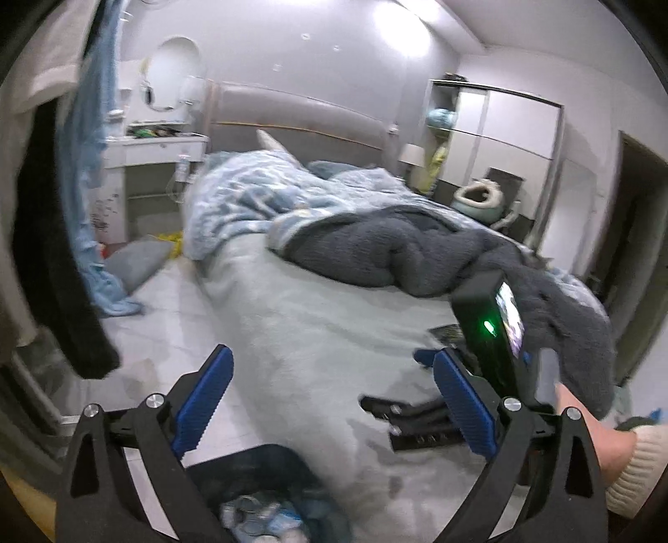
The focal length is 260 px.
The spot at (155, 117) sits one hundred eight centimetres from the camera.
The spot at (274, 445) sits thirty-four centimetres from the camera.
The spot at (311, 301) sits forty-four centimetres from the camera.
The spot at (540, 210) sits one hundred fifty-nine centimetres from the camera.
The spot at (121, 343) sits sixty-nine centimetres from the camera.
